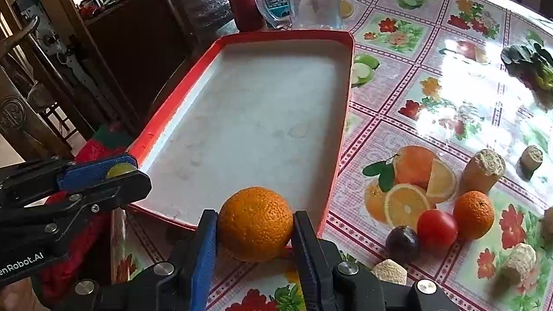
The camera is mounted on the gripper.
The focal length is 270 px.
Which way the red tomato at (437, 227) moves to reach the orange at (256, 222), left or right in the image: left.
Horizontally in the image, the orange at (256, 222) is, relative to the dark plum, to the left.
